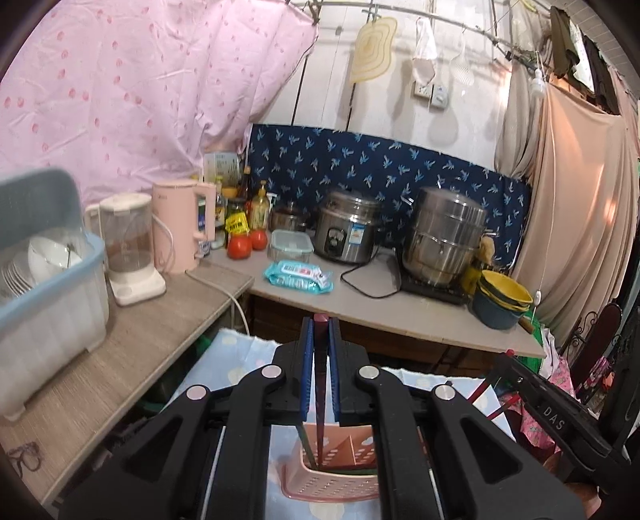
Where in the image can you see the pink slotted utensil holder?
[332,480]

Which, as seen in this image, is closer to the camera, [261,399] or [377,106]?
[261,399]

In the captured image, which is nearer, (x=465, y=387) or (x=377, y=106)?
(x=465, y=387)

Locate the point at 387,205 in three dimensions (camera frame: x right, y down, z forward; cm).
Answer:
(30.9, -25.4, 109.6)

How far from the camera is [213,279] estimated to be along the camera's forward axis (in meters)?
0.618

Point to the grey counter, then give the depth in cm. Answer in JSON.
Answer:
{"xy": [400, 312], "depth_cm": 69.7}

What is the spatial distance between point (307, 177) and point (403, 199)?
1.533 ft

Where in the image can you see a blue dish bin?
(50, 284)

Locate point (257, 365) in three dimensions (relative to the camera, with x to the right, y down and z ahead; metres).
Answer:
(-0.124, 0.205, 0.437)

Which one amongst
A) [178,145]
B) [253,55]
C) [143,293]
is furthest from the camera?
[253,55]

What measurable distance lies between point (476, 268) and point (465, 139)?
666 mm

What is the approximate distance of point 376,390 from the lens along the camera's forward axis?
0.216 ft

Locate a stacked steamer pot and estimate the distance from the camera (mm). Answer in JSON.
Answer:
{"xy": [444, 236], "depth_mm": 735}

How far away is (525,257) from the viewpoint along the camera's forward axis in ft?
2.865

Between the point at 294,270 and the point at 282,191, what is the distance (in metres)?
0.624

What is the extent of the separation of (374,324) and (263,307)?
39.4 cm

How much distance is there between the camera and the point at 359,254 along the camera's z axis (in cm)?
92.6

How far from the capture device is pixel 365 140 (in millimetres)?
1001

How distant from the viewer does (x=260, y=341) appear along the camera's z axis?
1.649 feet

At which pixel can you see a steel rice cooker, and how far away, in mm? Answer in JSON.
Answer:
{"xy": [348, 228], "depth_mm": 868}

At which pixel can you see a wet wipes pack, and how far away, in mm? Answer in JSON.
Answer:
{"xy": [298, 277], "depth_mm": 705}

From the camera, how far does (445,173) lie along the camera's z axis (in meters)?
0.971

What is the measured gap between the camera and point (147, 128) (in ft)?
1.644
